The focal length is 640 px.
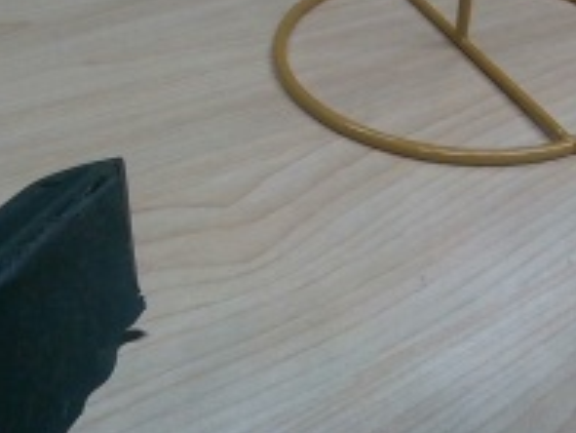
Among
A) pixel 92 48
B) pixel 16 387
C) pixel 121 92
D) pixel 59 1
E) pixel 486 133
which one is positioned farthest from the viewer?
pixel 59 1

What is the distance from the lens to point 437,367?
0.157 m

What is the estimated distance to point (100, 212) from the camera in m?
0.086

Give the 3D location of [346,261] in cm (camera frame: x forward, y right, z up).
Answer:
(18.4, 1.7, -1.3)

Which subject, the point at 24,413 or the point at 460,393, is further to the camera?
the point at 460,393

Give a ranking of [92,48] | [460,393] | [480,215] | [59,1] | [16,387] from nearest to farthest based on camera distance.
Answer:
[16,387] < [460,393] < [480,215] < [92,48] < [59,1]

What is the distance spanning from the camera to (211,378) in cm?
16.1

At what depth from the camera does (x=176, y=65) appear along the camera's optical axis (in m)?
0.269

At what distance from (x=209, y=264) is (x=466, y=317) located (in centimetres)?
7.4

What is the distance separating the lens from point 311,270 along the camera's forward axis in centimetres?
18.3

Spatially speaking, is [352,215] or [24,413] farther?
[352,215]

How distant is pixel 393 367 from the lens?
0.158m

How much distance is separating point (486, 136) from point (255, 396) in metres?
0.123

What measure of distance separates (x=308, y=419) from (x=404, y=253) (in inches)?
2.28

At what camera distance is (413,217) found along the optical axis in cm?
19.5

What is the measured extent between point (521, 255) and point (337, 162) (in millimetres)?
69

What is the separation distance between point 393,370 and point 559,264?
0.060 meters

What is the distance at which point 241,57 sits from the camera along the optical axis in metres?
0.270

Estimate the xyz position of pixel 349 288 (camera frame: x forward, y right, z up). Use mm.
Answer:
(177, 17, -20)

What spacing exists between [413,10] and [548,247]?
15.4 cm

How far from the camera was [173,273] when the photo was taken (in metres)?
0.186

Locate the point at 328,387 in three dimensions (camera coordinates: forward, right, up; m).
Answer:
(0.156, 0.010, -0.041)
